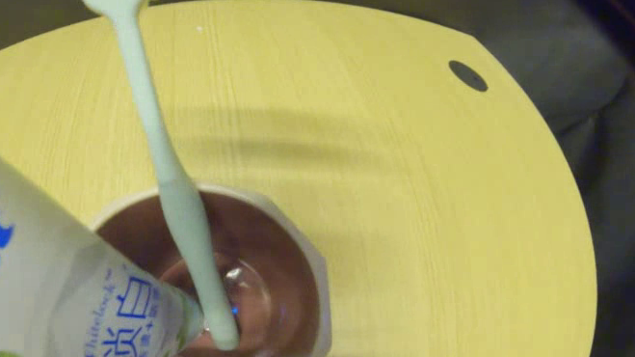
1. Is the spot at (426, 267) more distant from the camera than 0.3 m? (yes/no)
no
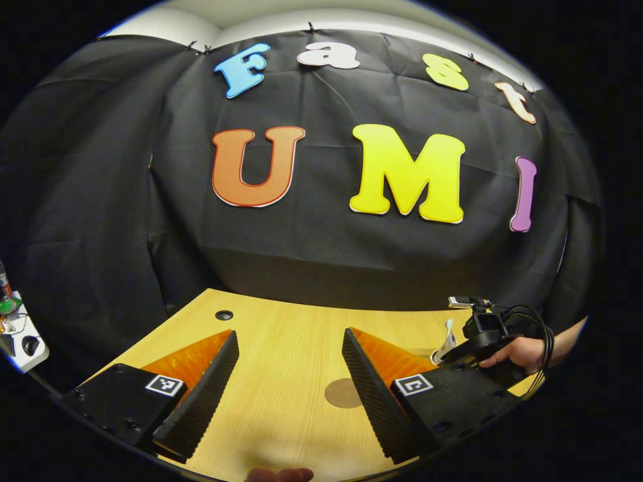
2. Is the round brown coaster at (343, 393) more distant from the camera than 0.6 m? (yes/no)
no
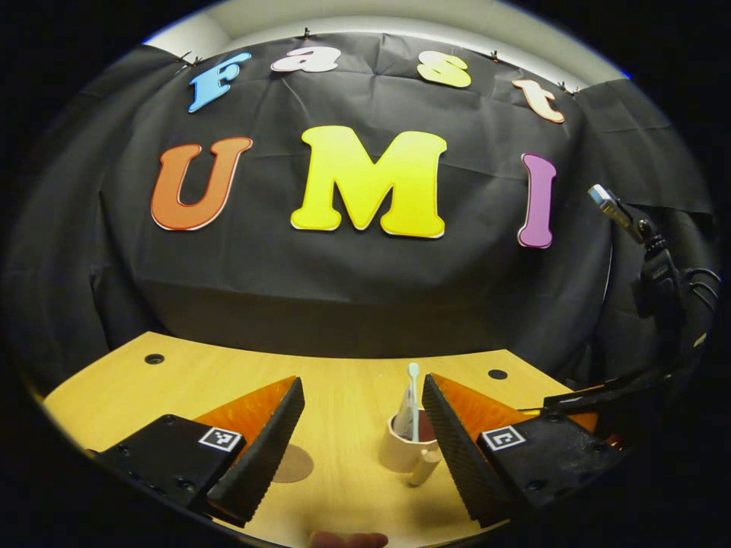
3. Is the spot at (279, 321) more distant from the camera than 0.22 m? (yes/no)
yes
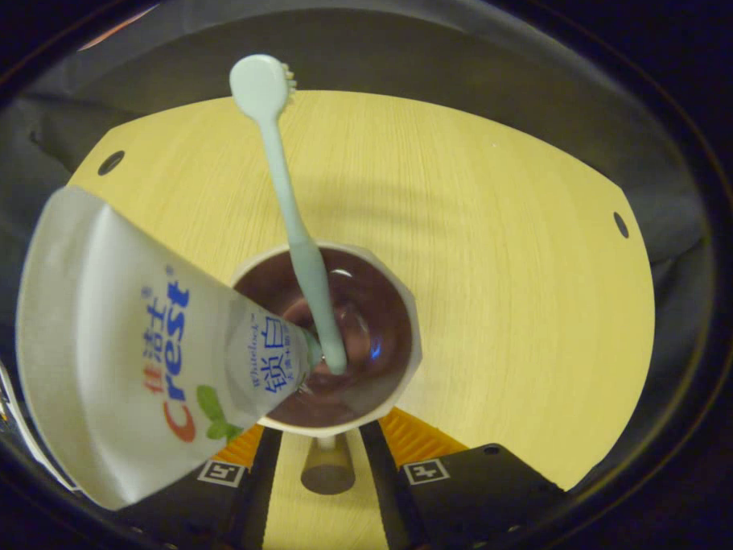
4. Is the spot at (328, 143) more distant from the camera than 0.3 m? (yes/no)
no
